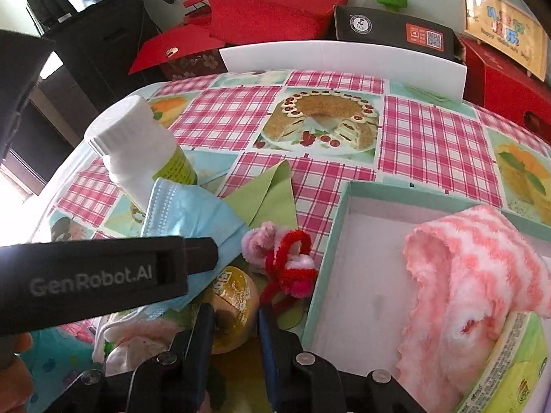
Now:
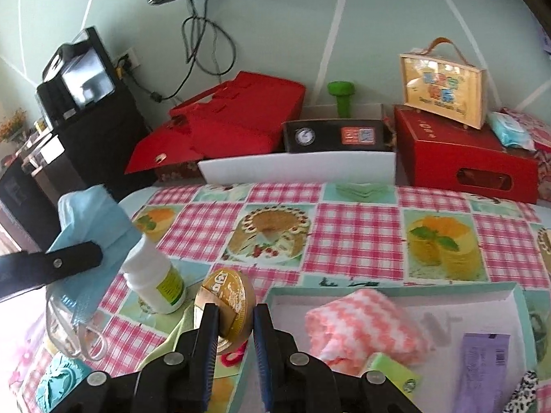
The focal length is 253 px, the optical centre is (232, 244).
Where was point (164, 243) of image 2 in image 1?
[171, 132]
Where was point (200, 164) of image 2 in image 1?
[222, 52]
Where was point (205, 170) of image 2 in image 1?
[228, 58]
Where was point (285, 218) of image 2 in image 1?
[342, 104]
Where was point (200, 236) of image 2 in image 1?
[222, 121]
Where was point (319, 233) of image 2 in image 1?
[392, 127]
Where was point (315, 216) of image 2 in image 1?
[383, 108]
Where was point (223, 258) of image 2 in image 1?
[257, 145]
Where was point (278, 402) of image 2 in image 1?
on the gripper
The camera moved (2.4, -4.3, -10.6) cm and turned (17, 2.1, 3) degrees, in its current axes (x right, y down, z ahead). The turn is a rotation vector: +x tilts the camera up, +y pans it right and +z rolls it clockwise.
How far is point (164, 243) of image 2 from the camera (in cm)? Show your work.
Same point in image 1: (171, 132)
Lens distortion: too large to triangulate
Depth by eye ≈ 41.3 cm
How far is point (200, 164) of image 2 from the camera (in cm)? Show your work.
Same point in image 1: (222, 52)
Lens distortion: too large to triangulate
Depth by eye ≈ 53.9 cm
